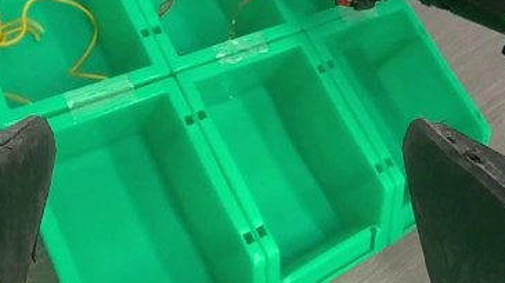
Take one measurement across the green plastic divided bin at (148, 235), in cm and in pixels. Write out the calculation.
Physical size ≈ 11.9 cm
Edges: (55, 268), (237, 206)
Size in pixels = sqrt((237 - 55)^2 + (268 - 206)^2) = 192 px
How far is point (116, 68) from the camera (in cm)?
48.4
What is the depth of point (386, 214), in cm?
46.4
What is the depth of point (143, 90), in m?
0.41
